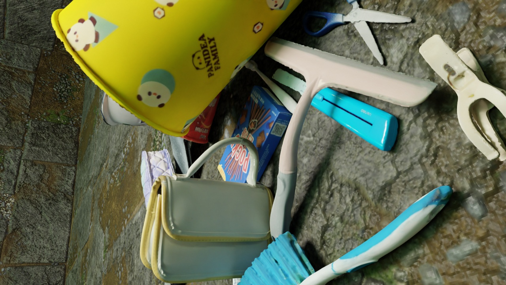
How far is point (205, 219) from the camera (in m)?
0.422
